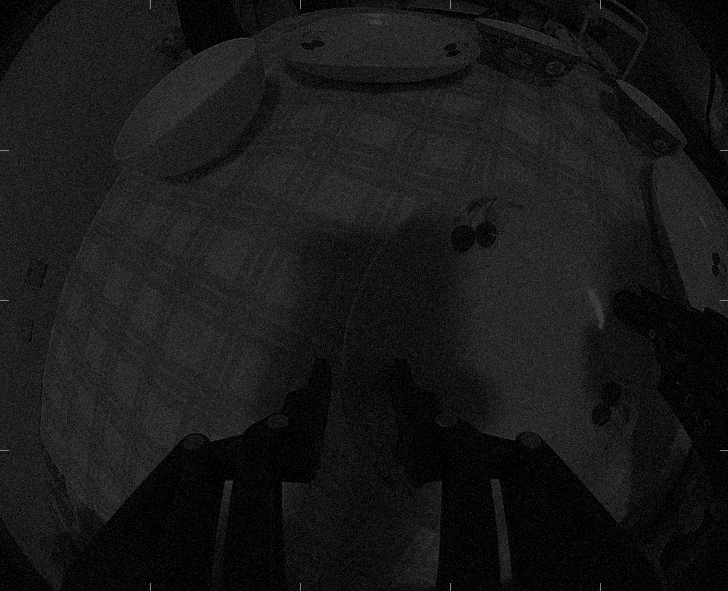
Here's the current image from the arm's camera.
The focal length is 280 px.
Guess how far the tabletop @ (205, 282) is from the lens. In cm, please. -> 15.4 cm
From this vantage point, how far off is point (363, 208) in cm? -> 15.7 cm
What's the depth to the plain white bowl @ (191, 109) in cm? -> 11.4 cm
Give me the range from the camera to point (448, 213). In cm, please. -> 12.8 cm
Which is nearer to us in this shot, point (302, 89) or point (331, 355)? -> point (331, 355)
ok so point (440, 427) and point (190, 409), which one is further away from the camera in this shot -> point (190, 409)
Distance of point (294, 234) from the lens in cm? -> 15.7 cm
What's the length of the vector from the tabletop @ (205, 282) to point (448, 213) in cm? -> 14.4 cm
